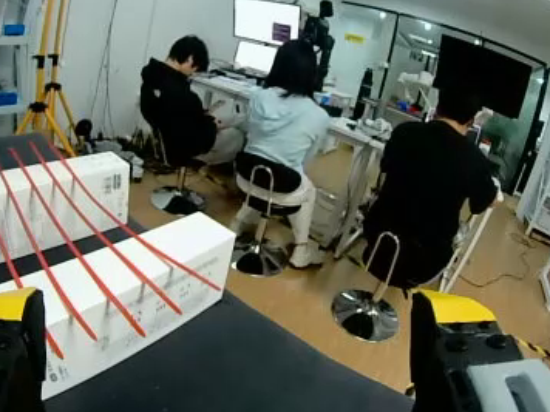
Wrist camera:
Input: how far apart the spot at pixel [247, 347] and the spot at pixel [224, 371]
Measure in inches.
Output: 1.8 in
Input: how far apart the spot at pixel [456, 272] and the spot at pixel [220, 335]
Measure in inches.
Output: 66.1 in
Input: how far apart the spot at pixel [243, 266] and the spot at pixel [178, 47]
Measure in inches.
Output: 49.7 in
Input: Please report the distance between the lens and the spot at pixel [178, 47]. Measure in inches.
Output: 62.2 in
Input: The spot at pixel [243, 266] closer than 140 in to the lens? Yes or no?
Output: Yes
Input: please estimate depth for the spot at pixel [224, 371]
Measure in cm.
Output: 32.9 cm
